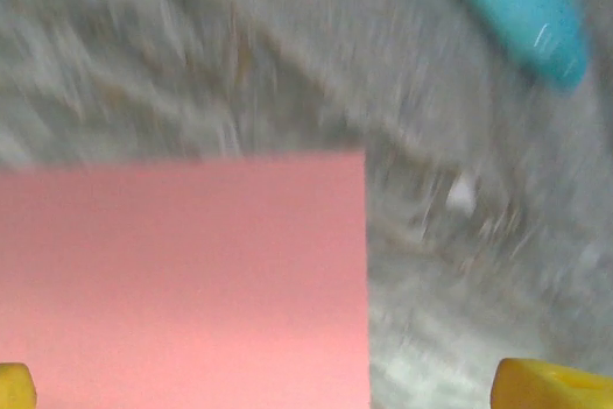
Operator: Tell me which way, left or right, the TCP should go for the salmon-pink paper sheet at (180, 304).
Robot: Left.
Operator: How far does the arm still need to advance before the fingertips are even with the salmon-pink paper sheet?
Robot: 2.6in.
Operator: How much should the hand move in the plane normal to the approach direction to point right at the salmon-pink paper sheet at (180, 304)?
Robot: Left: 1.1in / down: 1.1in.
